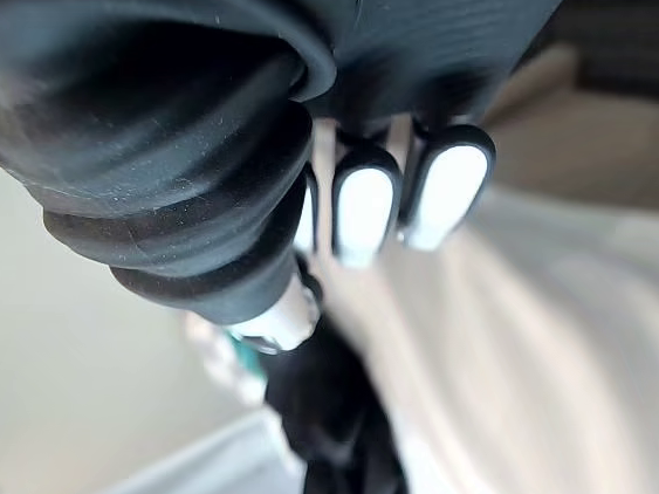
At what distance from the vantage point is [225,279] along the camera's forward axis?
2.65 inches

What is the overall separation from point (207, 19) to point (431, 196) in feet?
0.214

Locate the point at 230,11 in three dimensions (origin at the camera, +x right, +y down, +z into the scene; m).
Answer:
(-0.013, -0.031, 0.045)

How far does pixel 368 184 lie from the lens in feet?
0.279

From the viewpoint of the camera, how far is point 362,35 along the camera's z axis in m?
0.065

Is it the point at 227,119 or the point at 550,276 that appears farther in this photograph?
the point at 550,276

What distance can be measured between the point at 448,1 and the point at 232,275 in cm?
6.2

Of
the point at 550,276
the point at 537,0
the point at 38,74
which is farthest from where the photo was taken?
the point at 550,276

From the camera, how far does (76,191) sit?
0.159 feet

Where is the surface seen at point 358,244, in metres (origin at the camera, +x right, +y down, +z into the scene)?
(0.008, -0.001, 0.103)

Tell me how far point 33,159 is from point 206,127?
0.024 metres

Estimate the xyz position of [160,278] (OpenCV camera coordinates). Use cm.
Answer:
(-3.2, 0.6, 6.5)

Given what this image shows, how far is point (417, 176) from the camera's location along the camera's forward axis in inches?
3.59

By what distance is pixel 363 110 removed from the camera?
0.083m

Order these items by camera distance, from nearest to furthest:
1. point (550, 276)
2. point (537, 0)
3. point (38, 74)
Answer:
point (38, 74)
point (537, 0)
point (550, 276)

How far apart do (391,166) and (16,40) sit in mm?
67

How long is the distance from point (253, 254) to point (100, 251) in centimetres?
2.6

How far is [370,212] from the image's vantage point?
0.304 feet

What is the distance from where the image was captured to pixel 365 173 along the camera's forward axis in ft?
0.272

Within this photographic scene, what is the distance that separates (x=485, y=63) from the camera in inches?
3.01

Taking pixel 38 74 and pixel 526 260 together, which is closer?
pixel 38 74

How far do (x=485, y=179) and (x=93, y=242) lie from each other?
0.283 feet

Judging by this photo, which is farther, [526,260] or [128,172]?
[526,260]
